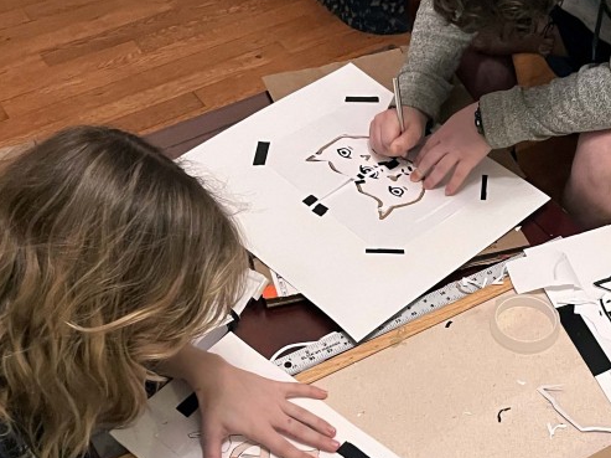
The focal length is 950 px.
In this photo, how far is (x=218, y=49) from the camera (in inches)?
91.3

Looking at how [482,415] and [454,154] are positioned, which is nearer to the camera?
[482,415]

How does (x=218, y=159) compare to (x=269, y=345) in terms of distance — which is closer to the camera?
(x=269, y=345)

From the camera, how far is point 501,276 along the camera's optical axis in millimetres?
1234

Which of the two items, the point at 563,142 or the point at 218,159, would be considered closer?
the point at 218,159

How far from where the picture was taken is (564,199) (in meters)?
1.58

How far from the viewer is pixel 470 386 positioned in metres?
1.07

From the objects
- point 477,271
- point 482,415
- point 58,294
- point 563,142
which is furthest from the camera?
point 563,142

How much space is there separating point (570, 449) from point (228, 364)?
0.40 meters

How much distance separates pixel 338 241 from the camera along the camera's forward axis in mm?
1314

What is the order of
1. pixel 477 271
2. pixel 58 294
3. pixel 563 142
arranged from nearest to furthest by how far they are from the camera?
pixel 58 294 < pixel 477 271 < pixel 563 142

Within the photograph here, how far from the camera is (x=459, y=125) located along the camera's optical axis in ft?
4.59

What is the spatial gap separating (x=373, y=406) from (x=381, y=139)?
501 millimetres

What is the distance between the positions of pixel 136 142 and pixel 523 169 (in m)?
1.22

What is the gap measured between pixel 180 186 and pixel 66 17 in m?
1.65

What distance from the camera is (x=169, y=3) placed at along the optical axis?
2.45m

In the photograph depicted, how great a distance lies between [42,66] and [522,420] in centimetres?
161

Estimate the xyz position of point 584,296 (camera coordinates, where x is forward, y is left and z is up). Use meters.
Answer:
(1.16, -0.35, -0.08)

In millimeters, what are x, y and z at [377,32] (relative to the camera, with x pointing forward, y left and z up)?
(2326, -176, 468)

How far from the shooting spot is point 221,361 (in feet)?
3.56

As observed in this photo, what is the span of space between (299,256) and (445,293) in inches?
8.1

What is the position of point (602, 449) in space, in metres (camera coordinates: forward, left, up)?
(0.99, -0.32, -0.24)

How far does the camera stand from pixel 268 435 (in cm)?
102
